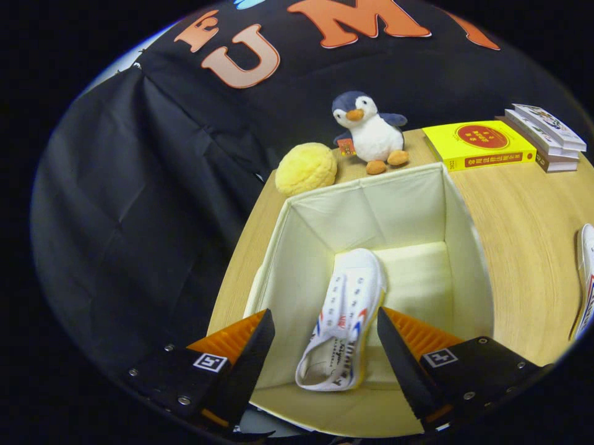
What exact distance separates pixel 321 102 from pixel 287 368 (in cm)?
76.7

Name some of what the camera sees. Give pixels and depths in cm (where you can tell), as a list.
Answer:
- penguin toy [369,132]: 37.9 cm
- box [471,248]: 11.5 cm
- yellow ball [305,168]: 42.9 cm
- worktop [526,211]

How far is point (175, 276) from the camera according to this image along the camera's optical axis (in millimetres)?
678

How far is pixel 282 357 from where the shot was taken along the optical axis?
179mm

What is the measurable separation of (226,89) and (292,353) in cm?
91.0

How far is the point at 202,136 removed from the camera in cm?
75.3

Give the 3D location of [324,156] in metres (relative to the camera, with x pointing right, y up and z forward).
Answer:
(0.058, 0.173, 0.433)

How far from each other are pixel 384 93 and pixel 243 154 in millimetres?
639

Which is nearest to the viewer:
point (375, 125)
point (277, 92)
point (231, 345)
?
point (231, 345)

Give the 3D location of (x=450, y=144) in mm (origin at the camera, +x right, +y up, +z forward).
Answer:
(322, 201, 316)

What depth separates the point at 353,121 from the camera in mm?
367

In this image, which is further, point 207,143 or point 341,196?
point 207,143

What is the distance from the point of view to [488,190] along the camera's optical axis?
0.241 metres

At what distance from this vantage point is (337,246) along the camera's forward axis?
0.308 meters

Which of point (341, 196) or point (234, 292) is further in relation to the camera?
point (234, 292)

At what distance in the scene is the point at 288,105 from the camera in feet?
2.019

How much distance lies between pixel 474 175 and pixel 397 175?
0.273 meters

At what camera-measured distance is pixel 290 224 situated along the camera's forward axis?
24.2 centimetres
